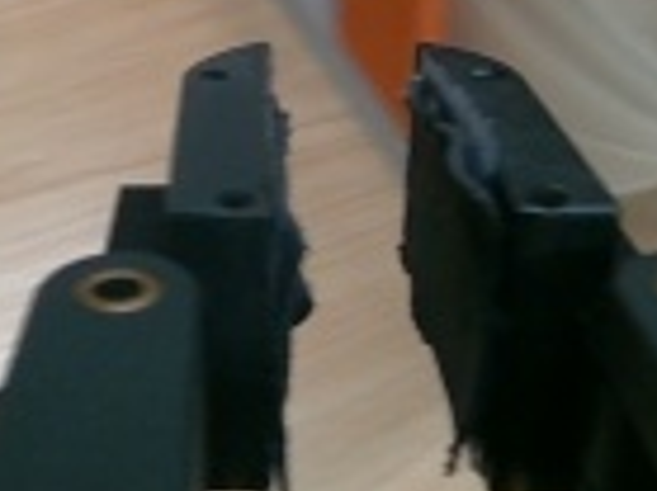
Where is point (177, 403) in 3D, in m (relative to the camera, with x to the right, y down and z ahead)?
(-0.009, 0.010, 0.064)

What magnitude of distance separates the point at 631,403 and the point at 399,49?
198 millimetres

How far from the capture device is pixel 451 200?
0.092 m

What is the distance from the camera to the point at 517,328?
0.083m

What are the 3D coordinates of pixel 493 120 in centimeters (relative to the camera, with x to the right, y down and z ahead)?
(1.4, -1.1, 9.2)

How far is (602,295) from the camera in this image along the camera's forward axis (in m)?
0.079

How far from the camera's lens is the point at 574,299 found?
0.082 m

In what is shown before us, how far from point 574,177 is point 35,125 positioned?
0.187 m

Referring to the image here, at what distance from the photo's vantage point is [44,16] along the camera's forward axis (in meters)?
0.259

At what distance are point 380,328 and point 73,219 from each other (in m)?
0.080

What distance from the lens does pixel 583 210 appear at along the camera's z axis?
0.260 ft

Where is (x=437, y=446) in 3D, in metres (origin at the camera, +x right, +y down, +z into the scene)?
(0.025, 0.046, 0.252)

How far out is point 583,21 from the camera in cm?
24.7

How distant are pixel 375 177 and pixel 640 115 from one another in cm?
6.9

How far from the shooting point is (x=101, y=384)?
6.5 centimetres

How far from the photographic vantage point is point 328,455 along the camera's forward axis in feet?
0.790
